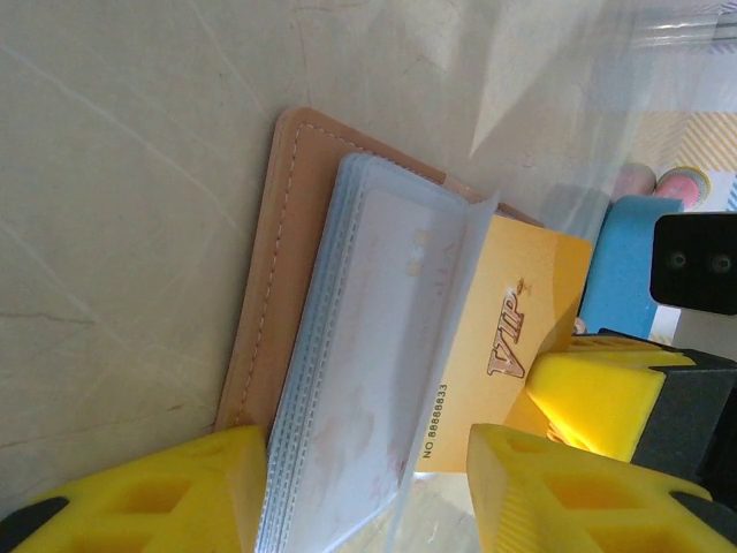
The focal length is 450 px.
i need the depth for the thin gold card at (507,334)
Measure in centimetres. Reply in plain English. Roughly 14.5 cm.
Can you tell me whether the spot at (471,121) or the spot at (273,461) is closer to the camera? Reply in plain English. Going with the spot at (273,461).
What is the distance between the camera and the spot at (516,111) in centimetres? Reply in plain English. The depth is 16.4 cm.
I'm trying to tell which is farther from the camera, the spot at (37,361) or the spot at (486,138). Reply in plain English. The spot at (486,138) sits farther back.
